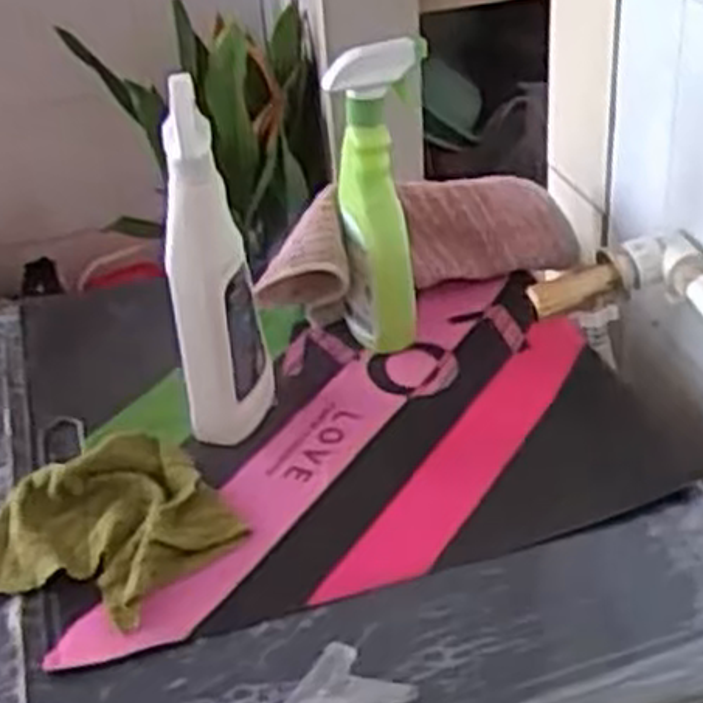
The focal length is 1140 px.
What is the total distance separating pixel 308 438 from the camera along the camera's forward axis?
33.39 inches

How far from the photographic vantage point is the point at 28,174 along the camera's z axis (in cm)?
211.0

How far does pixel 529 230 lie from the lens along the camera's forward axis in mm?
995

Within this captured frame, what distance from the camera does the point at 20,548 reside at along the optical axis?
0.754 metres

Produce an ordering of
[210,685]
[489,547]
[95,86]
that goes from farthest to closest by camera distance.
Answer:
[95,86] → [489,547] → [210,685]

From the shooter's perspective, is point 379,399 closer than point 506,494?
No

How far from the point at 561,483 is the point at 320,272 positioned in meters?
0.238

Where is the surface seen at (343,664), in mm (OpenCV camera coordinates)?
(-4, 179, 664)

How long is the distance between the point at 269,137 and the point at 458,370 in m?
1.051

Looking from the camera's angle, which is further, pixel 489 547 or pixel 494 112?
pixel 494 112

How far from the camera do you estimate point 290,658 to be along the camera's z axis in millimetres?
688

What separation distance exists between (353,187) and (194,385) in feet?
0.632

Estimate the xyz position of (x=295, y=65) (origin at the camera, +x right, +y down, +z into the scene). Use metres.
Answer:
(-0.095, -0.487, 1.939)

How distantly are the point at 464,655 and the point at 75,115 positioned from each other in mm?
1584

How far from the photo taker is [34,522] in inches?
30.65

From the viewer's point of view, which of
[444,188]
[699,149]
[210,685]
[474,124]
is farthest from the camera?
[474,124]

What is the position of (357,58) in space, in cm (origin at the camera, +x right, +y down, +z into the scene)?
(0.4, -21.1, 81.6)

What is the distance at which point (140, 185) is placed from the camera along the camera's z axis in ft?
6.454

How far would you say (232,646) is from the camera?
701mm

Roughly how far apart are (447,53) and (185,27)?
1.627 ft

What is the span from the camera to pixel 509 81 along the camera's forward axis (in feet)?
6.755

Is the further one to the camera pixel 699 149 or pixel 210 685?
pixel 699 149

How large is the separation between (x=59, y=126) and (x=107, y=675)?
154.8 centimetres
